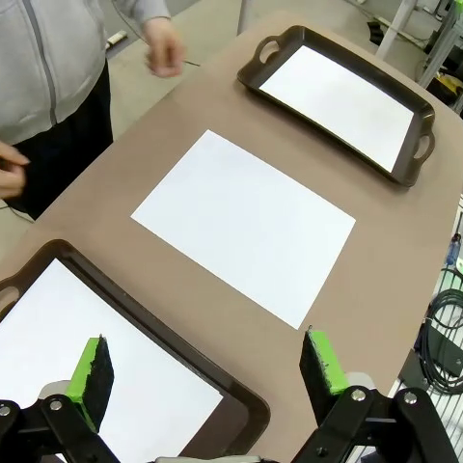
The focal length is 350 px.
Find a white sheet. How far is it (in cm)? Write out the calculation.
Location: (237, 216)
Edges: (170, 171), (327, 275)
Size in the image = sqrt((327 - 170)^2 + (275 - 171)^2) = 188 px
True size: about 29.9 cm
Depth = focal length * true size / size in the image = 350 * 29.9 / 188 = 55.7 cm
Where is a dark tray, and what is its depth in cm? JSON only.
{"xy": [257, 71], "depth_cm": 63.8}
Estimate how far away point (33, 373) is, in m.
0.426
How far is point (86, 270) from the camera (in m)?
0.476
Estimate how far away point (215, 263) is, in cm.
50.4
